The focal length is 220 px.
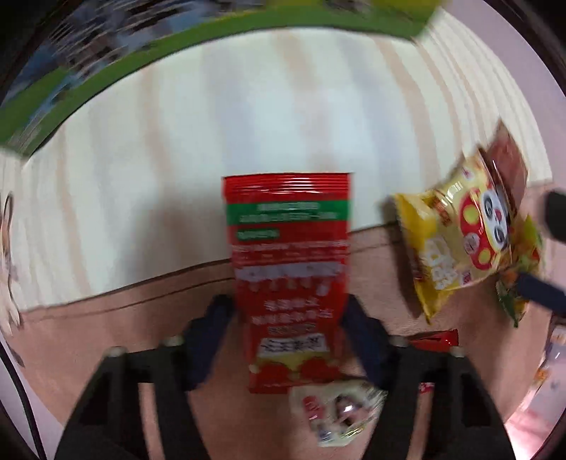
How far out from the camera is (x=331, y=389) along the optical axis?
4.22 inches

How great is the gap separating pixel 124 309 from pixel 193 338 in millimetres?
71

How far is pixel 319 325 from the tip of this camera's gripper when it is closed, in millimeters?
41

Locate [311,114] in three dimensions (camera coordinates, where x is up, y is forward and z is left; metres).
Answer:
(0.064, 0.097, -0.014)

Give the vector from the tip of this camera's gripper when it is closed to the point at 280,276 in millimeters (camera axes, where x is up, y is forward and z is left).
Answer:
(21, -45, 1)

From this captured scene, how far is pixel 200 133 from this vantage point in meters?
0.09

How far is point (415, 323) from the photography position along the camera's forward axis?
0.388ft

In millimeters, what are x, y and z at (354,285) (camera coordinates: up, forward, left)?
(-25, 113, -38)

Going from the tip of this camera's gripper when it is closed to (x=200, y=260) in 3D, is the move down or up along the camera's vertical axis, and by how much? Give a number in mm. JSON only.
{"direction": "up", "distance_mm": 25}

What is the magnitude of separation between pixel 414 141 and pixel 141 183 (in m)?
0.15

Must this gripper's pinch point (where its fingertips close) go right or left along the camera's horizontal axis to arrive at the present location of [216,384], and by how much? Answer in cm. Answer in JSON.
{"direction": "left", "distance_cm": 4.2}

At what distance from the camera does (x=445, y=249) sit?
0.10m

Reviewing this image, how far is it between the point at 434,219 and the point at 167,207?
13.9 cm

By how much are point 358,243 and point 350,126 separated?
0.06 metres

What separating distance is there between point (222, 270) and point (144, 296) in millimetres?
53

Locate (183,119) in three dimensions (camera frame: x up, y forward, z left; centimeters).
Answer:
(6.3, 9.2, 5.3)

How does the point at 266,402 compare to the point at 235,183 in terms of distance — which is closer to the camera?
the point at 235,183

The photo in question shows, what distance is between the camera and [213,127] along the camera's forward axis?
3.72 inches

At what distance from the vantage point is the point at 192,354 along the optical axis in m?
0.07

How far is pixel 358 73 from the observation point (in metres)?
0.10

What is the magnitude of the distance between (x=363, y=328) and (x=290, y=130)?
0.317ft

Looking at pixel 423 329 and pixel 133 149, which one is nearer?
pixel 133 149

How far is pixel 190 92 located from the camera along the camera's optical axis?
0.295ft

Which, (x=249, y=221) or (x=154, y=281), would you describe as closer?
(x=249, y=221)

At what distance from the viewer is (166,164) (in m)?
0.09
